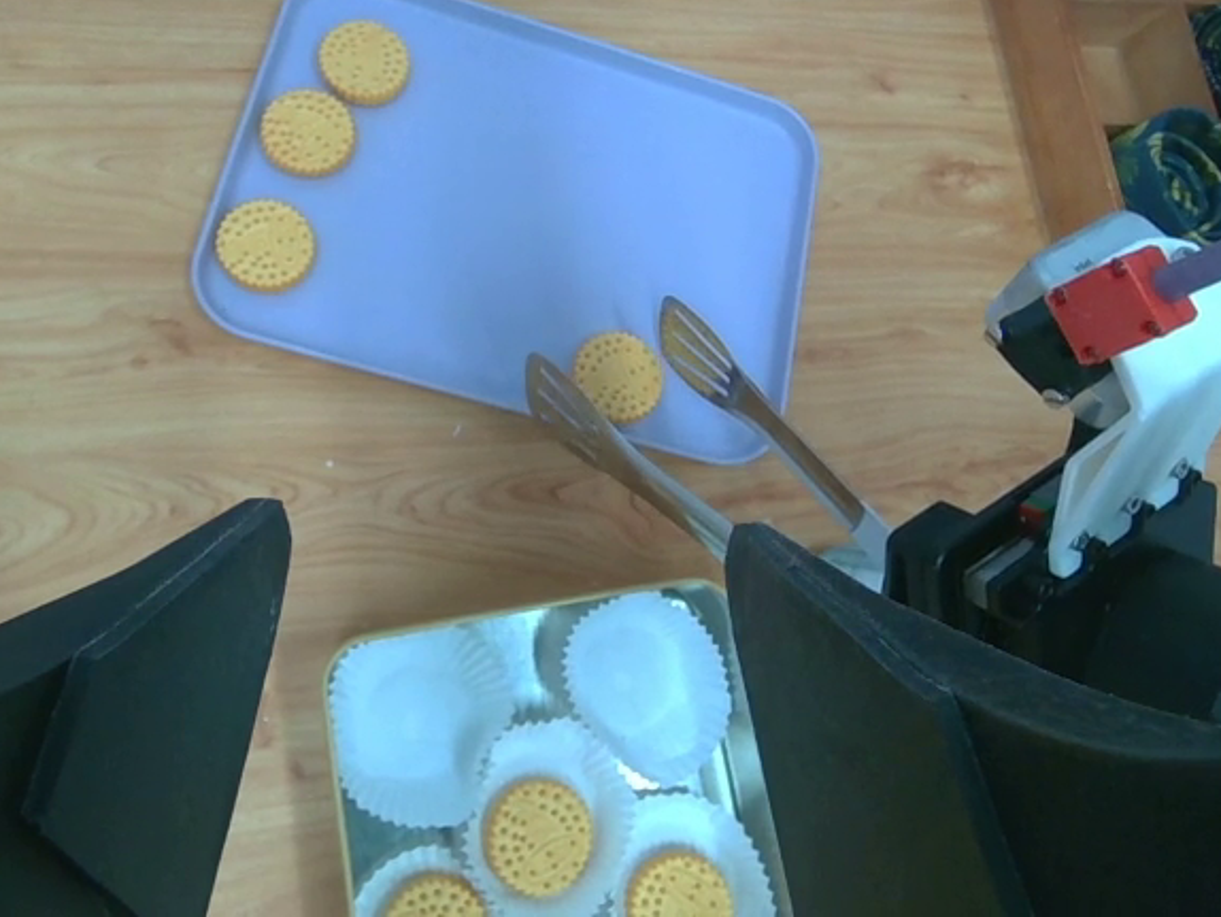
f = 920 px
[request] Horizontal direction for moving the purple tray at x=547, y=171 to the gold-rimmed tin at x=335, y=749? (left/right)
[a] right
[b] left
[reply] [b] left
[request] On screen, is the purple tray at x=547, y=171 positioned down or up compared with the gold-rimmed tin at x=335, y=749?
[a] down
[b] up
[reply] [b] up
